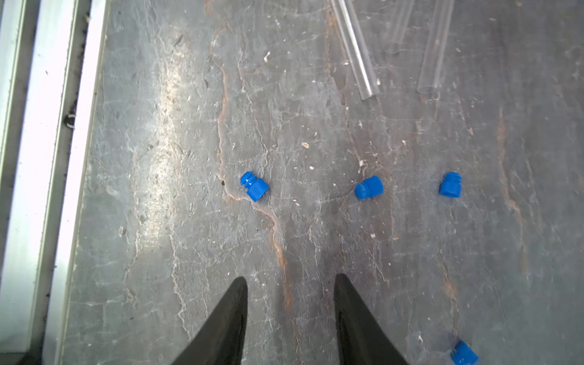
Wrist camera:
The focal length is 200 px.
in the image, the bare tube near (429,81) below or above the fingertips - Above
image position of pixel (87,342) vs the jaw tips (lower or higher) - Lower
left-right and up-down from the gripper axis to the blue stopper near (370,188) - 6.9 cm right / 0.2 cm up
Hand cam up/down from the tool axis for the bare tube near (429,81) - Up
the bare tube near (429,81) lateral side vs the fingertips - Right
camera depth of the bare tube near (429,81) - 19.8 cm
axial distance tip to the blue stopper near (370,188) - 9.0 cm
